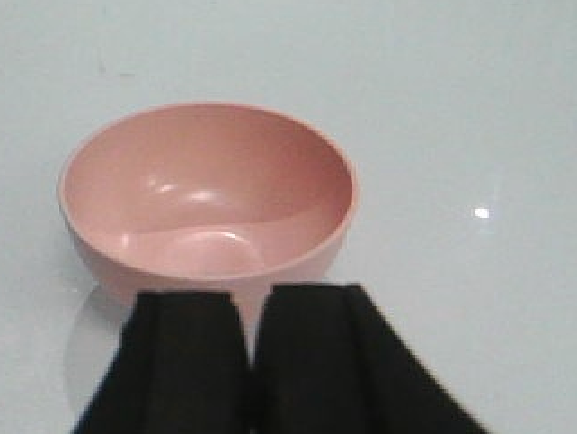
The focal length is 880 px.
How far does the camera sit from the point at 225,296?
0.374ft

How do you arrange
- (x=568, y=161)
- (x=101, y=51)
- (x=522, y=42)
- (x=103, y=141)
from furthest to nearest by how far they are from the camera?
1. (x=522, y=42)
2. (x=101, y=51)
3. (x=568, y=161)
4. (x=103, y=141)

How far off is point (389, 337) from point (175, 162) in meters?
0.359

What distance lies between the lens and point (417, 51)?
63.8 centimetres

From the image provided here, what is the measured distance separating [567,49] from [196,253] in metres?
0.355

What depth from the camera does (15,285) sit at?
0.421 meters

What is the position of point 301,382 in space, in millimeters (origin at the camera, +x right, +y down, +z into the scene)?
(1, 18, 100)

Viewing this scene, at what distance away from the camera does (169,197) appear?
0.455 metres

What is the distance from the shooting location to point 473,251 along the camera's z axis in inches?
18.24

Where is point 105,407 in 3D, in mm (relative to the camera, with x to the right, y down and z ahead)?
(-19, 19, 92)

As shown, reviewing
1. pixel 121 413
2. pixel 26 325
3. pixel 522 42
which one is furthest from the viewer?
pixel 522 42

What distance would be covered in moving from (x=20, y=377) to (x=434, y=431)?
1.051 ft

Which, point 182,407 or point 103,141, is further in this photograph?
point 103,141

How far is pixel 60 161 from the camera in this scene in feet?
1.650

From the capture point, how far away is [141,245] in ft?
1.446

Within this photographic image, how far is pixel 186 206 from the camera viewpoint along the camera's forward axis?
45.7 centimetres

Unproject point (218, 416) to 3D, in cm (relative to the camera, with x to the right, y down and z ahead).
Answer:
(-0.7, 2.0, 9.1)

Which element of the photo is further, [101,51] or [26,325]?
[101,51]

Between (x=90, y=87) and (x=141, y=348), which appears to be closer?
(x=141, y=348)

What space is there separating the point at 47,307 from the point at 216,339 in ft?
1.067

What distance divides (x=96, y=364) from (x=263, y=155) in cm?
13.6

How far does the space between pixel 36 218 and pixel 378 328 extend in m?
0.381

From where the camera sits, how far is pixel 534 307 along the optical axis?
17.13 inches
